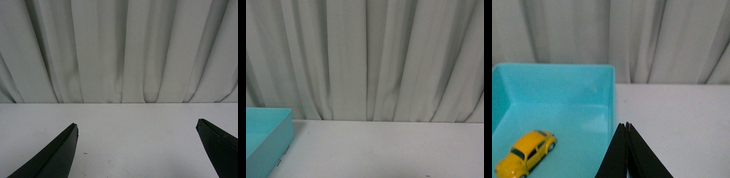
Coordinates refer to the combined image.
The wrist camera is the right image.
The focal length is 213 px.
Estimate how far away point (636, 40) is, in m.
0.469
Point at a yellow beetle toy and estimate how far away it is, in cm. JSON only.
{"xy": [526, 157], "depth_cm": 31.3}
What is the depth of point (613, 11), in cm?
41.9
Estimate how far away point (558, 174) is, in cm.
33.3
